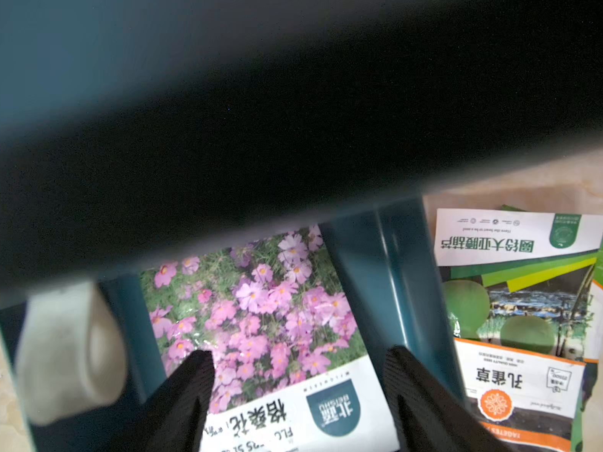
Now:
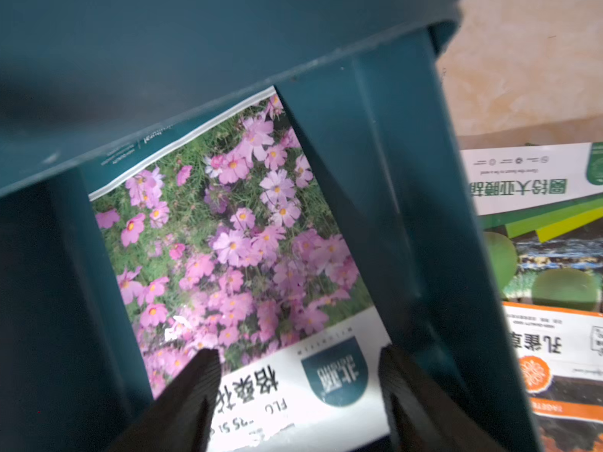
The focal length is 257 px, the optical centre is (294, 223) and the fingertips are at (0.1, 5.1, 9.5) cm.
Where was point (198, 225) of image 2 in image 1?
[224, 276]
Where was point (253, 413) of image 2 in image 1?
[264, 438]
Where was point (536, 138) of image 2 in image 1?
[512, 200]
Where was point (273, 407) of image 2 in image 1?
[281, 434]
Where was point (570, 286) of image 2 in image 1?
[532, 331]
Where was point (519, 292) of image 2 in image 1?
[490, 333]
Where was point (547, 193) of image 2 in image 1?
[517, 251]
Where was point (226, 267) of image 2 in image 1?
[246, 313]
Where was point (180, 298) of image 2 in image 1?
[205, 336]
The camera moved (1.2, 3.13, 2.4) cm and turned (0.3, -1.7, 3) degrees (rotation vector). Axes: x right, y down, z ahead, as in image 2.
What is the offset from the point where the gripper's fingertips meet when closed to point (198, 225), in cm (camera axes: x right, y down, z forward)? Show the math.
In image 1: (224, 276)
Lens distortion: small, but non-square pixels can throw off triangulation
Depth ~ 12.7 cm
Right of the camera = (x - centre x) * depth / focal length = (198 - 294) * 12.7 / 257 = -4.7 cm
Down from the camera = (y - centre y) * depth / focal length = (225 - 223) * 12.7 / 257 = 0.1 cm
From the fingertips = (right, down, depth) - fingertips = (-4.7, 0.1, 12.7) - (0.1, 5.1, 9.5) = (-4.8, -5.0, 3.2) cm
Between the fingers? no
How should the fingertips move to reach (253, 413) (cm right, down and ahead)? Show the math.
In image 1: (264, 438)
Lens distortion: small
With the camera's turn undone = (264, 438) rotated by (-0.3, 1.7, -3) degrees = (283, 441)
Parallax in x = 283 - 253 = 30 px
Pixels from centre = 283 - 294 = -11 px
Depth = (focal length * move right - pixels from centre * move ahead) / parallax = (257 * 1.2 - (-11) * 2.4) / 30 = (308.4 - (-26.4)) / 30 = 334.8 / 30 = 11.2 cm
Right of the camera ~ -1.8 cm
Down from the camera ~ 7.8 cm
From the fingertips = (right, down, depth) - fingertips = (-1.8, 7.8, 11.2) - (0.1, 5.1, 9.5) = (-1.9, 2.7, 1.7) cm
Between the fingers? no
